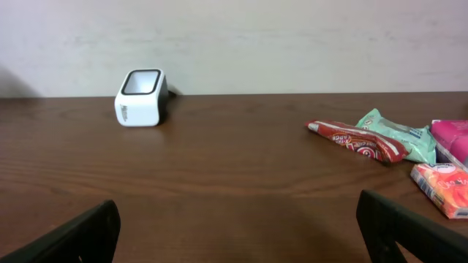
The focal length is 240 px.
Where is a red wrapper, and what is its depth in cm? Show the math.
Position in the image: (363, 141)
Endpoints: (310, 121), (403, 156)
Apparent span = sqrt((403 - 310)**2 + (156 - 121)**2) = 99 px
Real span ~ 15.3 cm
Depth = focal length * real span / apparent span = 240 * 15.3 / 99 = 37.1 cm
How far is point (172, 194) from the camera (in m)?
0.33
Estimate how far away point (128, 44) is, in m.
0.56
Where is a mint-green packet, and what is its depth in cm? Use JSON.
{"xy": [417, 139], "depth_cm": 35.4}
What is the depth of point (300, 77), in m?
0.58
